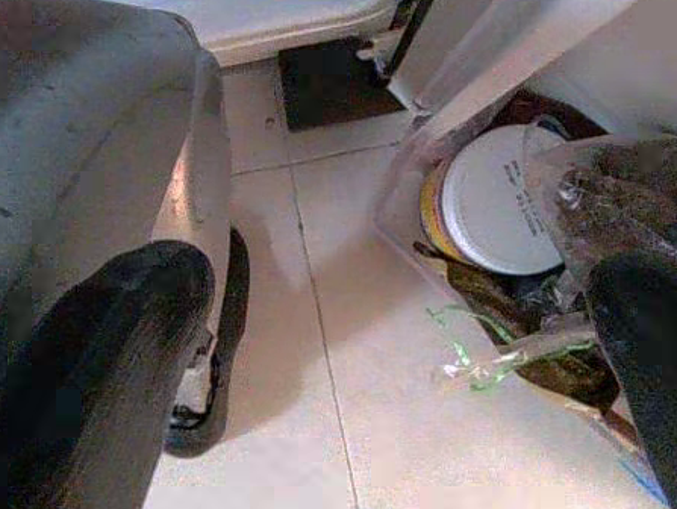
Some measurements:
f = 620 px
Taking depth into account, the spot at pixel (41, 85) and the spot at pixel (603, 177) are 24.3 cm apart.
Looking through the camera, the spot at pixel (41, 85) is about 11.9 cm away.
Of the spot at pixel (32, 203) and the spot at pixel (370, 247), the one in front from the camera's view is the spot at pixel (32, 203).
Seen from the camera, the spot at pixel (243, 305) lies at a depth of 54.5 cm.
